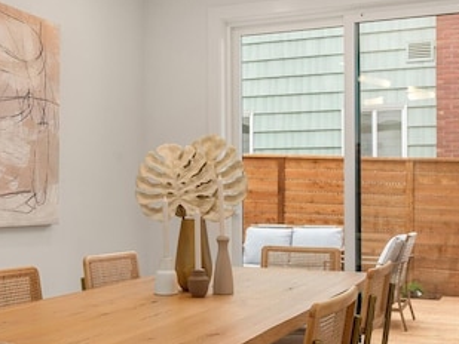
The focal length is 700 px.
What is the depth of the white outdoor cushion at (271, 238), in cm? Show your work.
Endpoints: (243, 245), (290, 245)
True size ≈ 33.2 cm
Size in the image = 290 − 243 = 47 px
Distance = focal length × true size / size in the image = 700 × 33.2 / 47 = 494.5 cm
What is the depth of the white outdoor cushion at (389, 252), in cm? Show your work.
Endpoints: (401, 234), (383, 265)
True size ≈ 22.0 cm
Size in the image = √((401 − 383)² + (265 − 234)²) = 36 px
Distance = focal length × true size / size in the image = 700 × 22.0 / 36 = 427.8 cm
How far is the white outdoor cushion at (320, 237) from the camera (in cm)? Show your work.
Endpoints: (291, 235), (343, 237)
True size ≈ 35.6 cm
Size in the image = √((343 − 291)² + (237 − 235)²) = 52 px
Distance = focal length × true size / size in the image = 700 × 35.6 / 52 = 479.2 cm
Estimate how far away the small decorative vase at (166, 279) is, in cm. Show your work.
Endpoints: (166, 257), (166, 296)
True size ≈ 13.8 cm
Size in the image = 296 − 257 = 39 px
Distance = focal length × true size / size in the image = 700 × 13.8 / 39 = 247.7 cm
